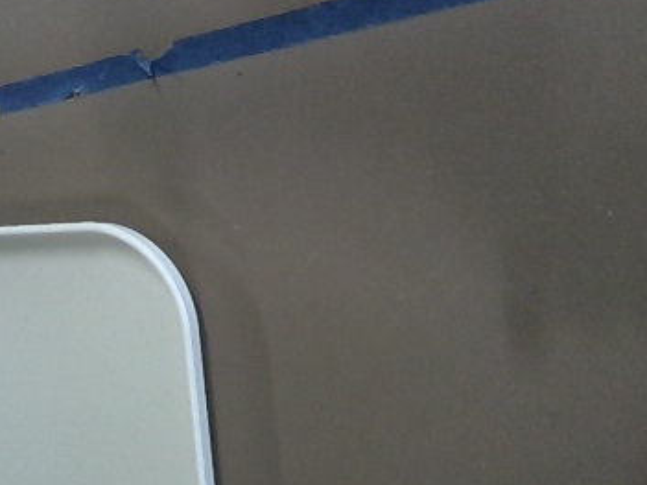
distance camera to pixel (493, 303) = 23 cm
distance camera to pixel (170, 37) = 25 cm
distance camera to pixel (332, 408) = 25 cm
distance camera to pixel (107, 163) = 27 cm
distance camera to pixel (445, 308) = 24 cm
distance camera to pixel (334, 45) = 23 cm
